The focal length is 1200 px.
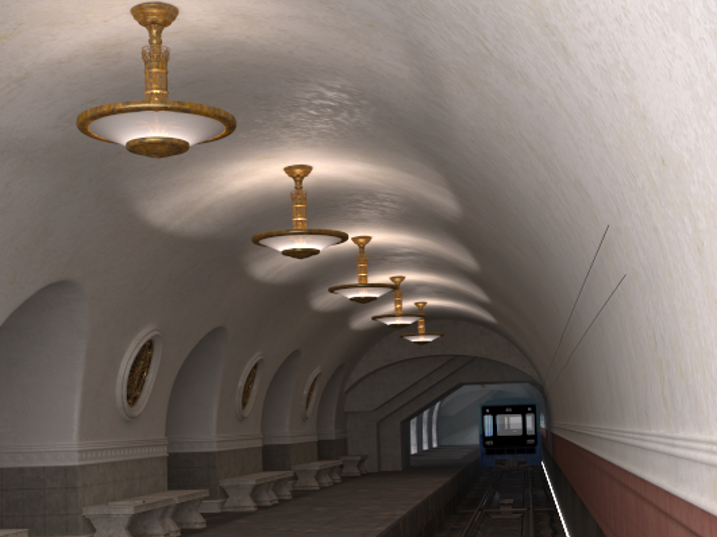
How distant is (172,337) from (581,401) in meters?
5.72

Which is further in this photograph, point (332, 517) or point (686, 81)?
point (332, 517)

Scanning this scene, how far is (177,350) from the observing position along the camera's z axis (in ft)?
53.6

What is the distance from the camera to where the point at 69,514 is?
43.1ft

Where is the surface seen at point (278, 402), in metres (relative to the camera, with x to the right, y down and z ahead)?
(-1.68, 2.83, 25.07)

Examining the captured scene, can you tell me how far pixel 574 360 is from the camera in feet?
41.2

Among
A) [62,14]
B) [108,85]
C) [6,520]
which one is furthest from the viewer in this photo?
[6,520]

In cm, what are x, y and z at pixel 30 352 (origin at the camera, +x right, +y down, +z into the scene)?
(-363, 93, 1320)

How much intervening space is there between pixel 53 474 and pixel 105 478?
0.94 m

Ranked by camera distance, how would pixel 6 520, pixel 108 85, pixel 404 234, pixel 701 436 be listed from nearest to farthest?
pixel 701 436 < pixel 108 85 < pixel 6 520 < pixel 404 234

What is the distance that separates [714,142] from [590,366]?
7263mm

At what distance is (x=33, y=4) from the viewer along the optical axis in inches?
291

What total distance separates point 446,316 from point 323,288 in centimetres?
997

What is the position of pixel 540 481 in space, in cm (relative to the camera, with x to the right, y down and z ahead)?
(689, 803, 4483)

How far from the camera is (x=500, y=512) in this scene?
30750 mm

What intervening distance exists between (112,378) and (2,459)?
5.30 feet

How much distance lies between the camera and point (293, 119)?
1057 cm

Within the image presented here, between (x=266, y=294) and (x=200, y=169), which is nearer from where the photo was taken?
(x=200, y=169)

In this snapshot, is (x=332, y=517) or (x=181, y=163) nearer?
(x=181, y=163)

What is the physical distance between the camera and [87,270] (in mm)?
12161

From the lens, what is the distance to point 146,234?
41.8ft

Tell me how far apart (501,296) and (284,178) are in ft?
23.1

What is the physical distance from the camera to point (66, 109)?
29.9ft
